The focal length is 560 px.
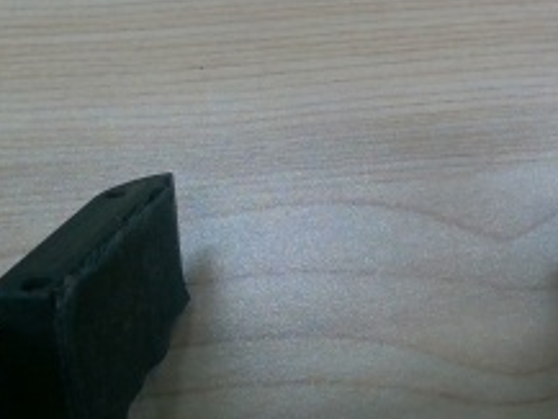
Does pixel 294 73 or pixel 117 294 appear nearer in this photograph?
pixel 117 294

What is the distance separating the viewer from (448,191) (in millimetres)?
108

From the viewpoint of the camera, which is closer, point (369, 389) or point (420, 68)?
point (369, 389)

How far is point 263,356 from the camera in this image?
0.10 metres

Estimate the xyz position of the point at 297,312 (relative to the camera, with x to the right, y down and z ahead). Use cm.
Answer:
(0.4, 1.9, 10.2)

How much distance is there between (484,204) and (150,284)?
0.211 feet

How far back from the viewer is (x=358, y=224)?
10.7 cm

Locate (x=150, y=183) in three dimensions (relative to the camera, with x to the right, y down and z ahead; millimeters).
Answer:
(-19, -4, 87)

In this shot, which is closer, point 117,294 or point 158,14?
point 117,294

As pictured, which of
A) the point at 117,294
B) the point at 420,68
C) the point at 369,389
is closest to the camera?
the point at 117,294

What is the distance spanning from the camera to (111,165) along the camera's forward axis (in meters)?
0.12

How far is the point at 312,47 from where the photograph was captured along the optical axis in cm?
12.7

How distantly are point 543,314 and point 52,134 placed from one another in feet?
0.34

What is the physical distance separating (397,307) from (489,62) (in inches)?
2.37

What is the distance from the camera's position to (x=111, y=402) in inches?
2.83

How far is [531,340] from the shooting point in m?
0.10

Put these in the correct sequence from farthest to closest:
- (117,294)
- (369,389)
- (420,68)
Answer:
(420,68) > (369,389) > (117,294)

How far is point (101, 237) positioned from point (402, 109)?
0.231ft

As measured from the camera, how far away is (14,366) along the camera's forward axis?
2.56 inches

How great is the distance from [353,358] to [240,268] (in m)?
0.03

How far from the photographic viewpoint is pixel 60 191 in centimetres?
11.8

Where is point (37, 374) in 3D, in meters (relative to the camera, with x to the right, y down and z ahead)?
(-0.026, 0.018, 0.065)

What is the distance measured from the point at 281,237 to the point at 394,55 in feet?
0.16
